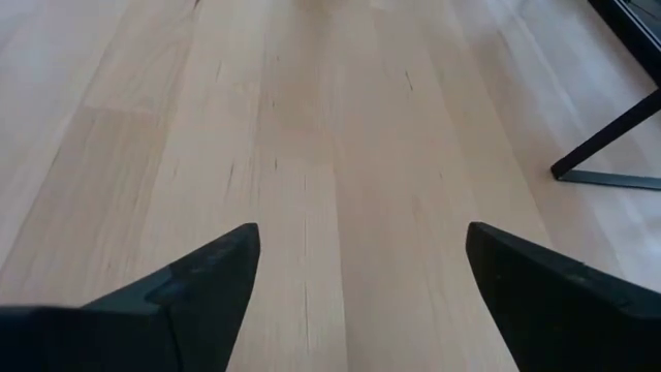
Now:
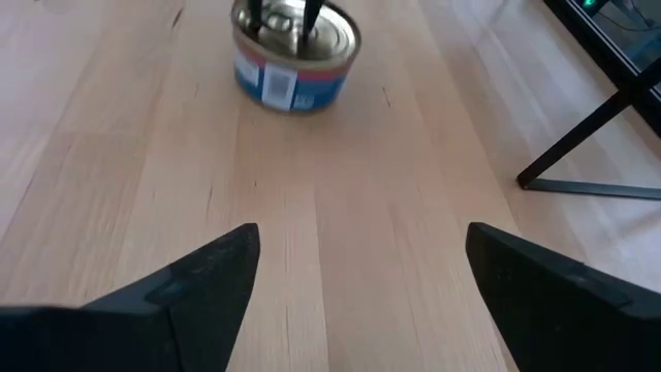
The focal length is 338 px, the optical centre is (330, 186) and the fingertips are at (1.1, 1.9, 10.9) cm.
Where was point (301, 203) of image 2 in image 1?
[319, 186]
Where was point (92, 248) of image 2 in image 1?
[115, 222]
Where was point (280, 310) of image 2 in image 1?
[298, 293]
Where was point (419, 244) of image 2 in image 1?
[440, 232]
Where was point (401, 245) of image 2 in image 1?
[420, 233]
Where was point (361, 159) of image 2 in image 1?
[382, 144]
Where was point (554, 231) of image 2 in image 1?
[583, 225]
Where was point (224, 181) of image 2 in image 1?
[245, 161]
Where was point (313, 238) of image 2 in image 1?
[332, 222]
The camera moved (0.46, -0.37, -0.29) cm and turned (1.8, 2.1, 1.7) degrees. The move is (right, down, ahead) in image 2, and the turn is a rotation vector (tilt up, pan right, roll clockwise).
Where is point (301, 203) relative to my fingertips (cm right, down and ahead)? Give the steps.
Same point in image 1: (319, 186)
Lens distortion: small
Without the rotation = (319, 186) rotated by (-1.8, -2.1, -1.7) degrees = (307, 197)
Parallax in x = 307 - 301 = 6 px, too small to triangulate
Depth: about 19.4 cm
Right of the camera = (x - centre x) * depth / focal length = (301 - 330) * 19.4 / 338 = -1.7 cm
Down from the camera = (y - centre y) * depth / focal length = (203 - 186) * 19.4 / 338 = 1.0 cm
From the fingertips = (right, down, depth) - fingertips = (-1.7, 1.0, 19.4) - (1.1, 1.9, 10.9) = (-2.8, -0.9, 8.5) cm
Between the fingers? no
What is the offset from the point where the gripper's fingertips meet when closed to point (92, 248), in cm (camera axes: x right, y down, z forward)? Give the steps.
Same point in image 1: (115, 222)
Lens distortion: small
Without the rotation = (115, 222) rotated by (-1.8, -2.1, -1.7) degrees = (98, 241)
Parallax in y = 241 - 248 = -7 px, too small to triangulate
Depth: about 15.2 cm
Right of the camera: about -10.9 cm
Down from the camera: about 2.8 cm
From the fingertips = (right, down, depth) - fingertips = (-10.9, 2.8, 15.2) - (1.1, 1.9, 10.9) = (-12.0, 0.9, 4.3) cm
Between the fingers? no
